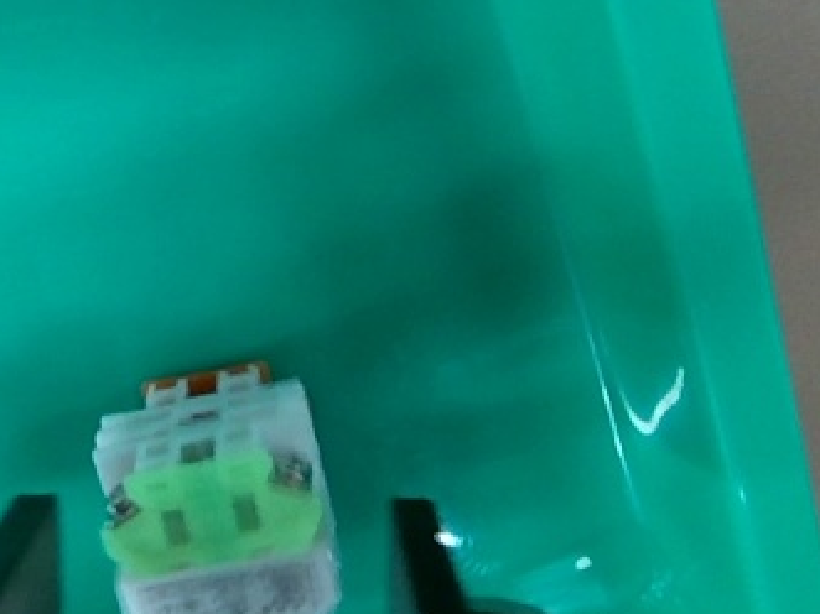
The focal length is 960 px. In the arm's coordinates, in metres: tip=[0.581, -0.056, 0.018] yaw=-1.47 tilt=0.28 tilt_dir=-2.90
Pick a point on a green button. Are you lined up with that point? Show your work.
Green button: pixel (206, 533)
Where the gripper would land: (222, 547)
Error right in the image ≈ -0.002 m
Error up in the image ≈ 0.007 m
Image right, in the arm's axes = (cos(yaw), sin(yaw)) = (cos(-1.47), sin(-1.47)) = (0.101, -0.995)
Image up, in the arm's axes = (-sin(yaw), cos(yaw)) = (0.995, 0.101)
Move = error right × image right + error up × image up = -0.002 × (0.101, -0.995) + 0.007 × (0.995, 0.101) = (0.007, 0.003) m
Goal = tip + move = (0.581, -0.056) + (0.007, 0.003) = (0.588, -0.053) m
Distance to move = √(0.007² + 0.003²) = 0.008 m
Lined up (within 0.02 m)? 0.008 < 0.02, so yes
